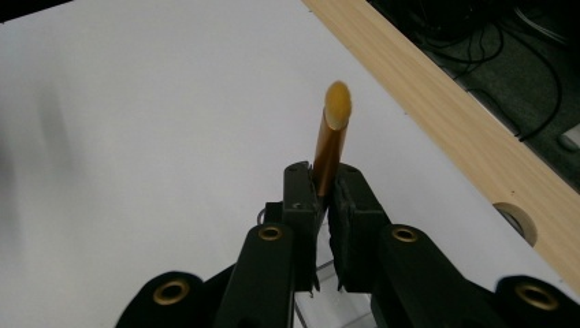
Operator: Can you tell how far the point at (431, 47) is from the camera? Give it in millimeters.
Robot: 1338mm
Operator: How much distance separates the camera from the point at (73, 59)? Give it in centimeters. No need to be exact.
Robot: 38cm
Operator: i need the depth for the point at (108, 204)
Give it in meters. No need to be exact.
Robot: 0.29m
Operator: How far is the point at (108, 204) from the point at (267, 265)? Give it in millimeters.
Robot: 288mm
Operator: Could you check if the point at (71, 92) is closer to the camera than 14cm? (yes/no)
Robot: no
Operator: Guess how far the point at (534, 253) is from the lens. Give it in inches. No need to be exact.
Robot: 10in
